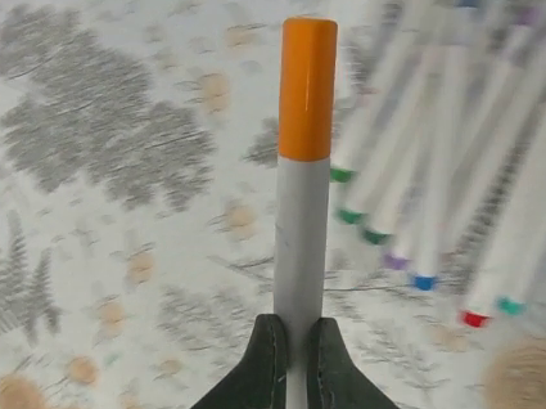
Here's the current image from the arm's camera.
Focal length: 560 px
Tell me the width of the orange cap at (308, 50) in the real world. Report lengths in centimetres. Format: JSON
Answer:
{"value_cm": 1.2}
Distance of the orange cap at (308, 50) from the lens, in centimetres? Format: JSON
Answer:
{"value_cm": 11.9}
